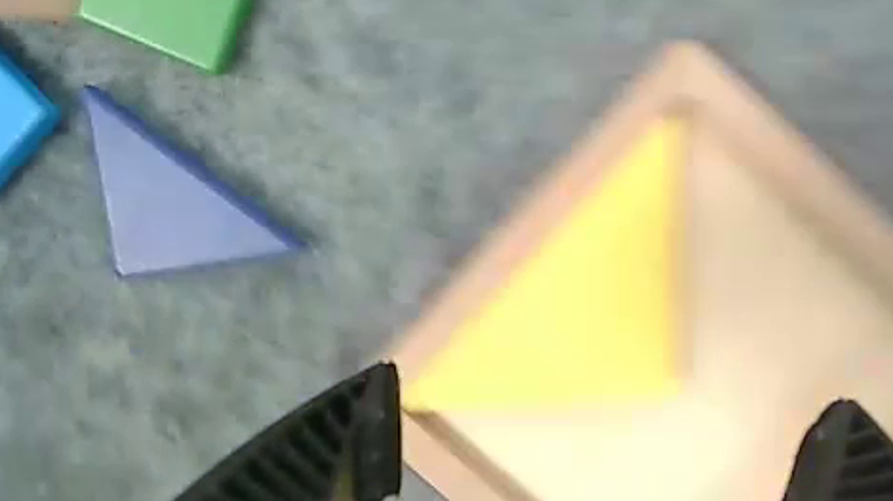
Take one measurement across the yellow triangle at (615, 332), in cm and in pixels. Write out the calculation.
Physical size ≈ 5.0 cm
Edges: (531, 252), (672, 387)
Apparent size = √((672 - 531)² + (387 - 252)²) = 195 px
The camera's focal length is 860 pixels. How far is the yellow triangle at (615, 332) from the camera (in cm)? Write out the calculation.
Depth = focal length · physical size / apparent size = 860 · 5.0 / 195 = 22.1 cm
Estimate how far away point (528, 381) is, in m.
0.220
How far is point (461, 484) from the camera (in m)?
0.221
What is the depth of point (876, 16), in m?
0.204
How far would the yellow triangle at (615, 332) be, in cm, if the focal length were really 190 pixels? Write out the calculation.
Depth = focal length · physical size / apparent size = 190 · 5.0 / 195 = 4.9 cm
